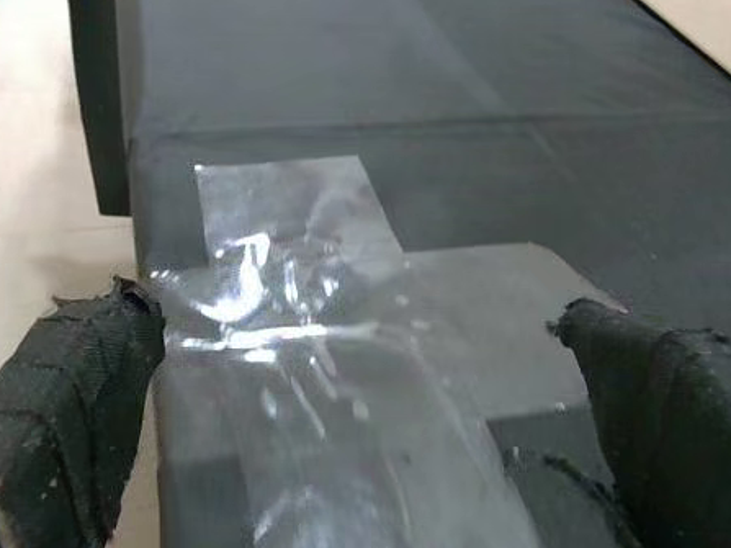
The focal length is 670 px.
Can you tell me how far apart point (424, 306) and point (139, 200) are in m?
0.108

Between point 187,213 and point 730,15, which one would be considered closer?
point 187,213

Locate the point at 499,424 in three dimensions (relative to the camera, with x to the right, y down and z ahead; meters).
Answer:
(0.033, 0.037, 0.168)

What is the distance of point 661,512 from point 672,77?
336mm

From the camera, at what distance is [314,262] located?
0.689 ft

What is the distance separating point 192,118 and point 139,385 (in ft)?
0.640

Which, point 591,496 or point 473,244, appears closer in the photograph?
point 591,496

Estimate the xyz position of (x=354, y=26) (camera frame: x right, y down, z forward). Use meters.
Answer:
(-0.006, -0.137, 0.365)

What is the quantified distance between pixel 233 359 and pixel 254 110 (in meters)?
0.139

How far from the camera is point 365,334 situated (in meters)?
0.189

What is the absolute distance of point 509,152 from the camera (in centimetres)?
27.7

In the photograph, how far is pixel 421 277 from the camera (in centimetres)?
21.0

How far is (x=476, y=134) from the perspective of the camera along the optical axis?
287 millimetres

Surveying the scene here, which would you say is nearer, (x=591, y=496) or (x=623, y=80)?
(x=591, y=496)

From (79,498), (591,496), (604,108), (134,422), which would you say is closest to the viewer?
(79,498)

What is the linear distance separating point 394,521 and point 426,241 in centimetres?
10.1

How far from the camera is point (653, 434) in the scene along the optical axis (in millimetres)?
84

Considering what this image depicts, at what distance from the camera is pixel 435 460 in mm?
159

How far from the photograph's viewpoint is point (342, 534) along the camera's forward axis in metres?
0.145

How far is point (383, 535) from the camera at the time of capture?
0.476 feet

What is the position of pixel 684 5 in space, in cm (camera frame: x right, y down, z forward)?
(19.1, -16.1, 40.3)

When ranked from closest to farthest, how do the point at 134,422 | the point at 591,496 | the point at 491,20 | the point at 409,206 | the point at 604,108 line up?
the point at 134,422
the point at 591,496
the point at 409,206
the point at 604,108
the point at 491,20

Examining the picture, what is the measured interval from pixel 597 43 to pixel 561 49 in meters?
0.029
